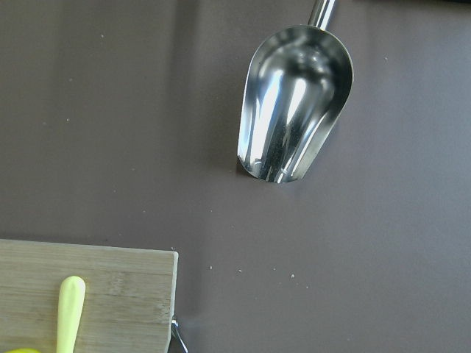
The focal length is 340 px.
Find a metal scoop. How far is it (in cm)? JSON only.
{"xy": [299, 76], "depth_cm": 33.3}
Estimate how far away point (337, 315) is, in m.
0.333
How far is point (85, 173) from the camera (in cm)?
34.4
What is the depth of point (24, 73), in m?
0.354
